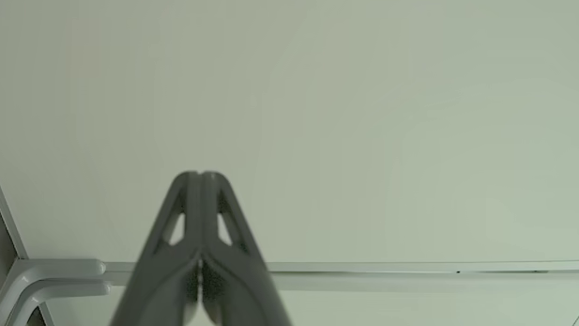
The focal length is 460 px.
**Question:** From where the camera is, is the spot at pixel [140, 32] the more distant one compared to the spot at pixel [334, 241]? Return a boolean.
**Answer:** false

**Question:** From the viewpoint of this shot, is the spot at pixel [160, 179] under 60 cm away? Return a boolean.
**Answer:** false

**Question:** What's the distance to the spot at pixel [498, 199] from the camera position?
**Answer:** 86.0 cm

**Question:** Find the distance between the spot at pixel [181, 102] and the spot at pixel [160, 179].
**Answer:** 16.0 cm

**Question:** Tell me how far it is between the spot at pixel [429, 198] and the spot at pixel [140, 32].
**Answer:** 55.3 cm

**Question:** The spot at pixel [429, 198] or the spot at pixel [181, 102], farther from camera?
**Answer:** the spot at pixel [429, 198]

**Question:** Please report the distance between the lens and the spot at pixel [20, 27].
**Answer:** 59.0 cm

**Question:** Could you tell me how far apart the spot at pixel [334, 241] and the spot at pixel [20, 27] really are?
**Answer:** 65.4 cm

